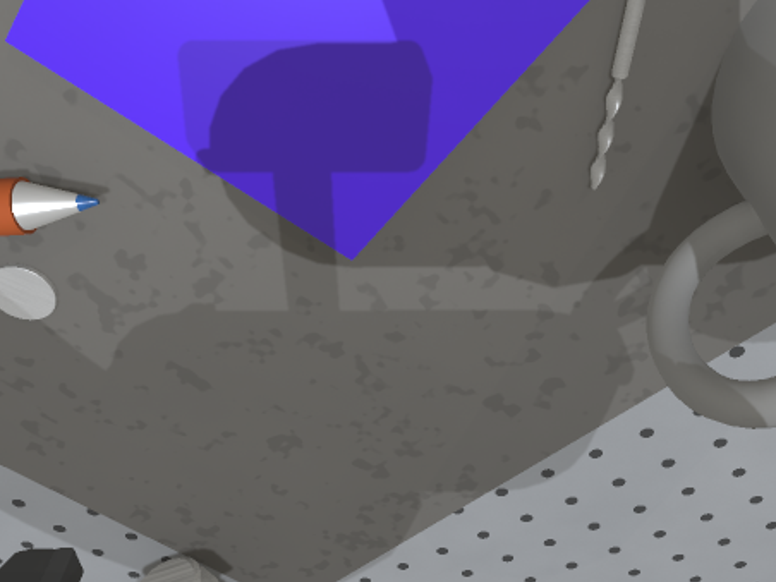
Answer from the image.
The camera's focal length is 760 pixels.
Could you estimate how far the coin is from the fingertips of the gripper in millimeters?
193 mm
Could you estimate how far the tile is from the fingertips of the gripper in millimeters?
135 mm
Could you estimate how far the drill bit is from the fingertips of the gripper in millimeters?
135 mm
Could you estimate how far the surface at (673, 323) is from the fingertips of the gripper in millimeters?
105 mm
Could you estimate how far the surface at (541, 400) is from the fingertips of the gripper in millimeters?
173 mm
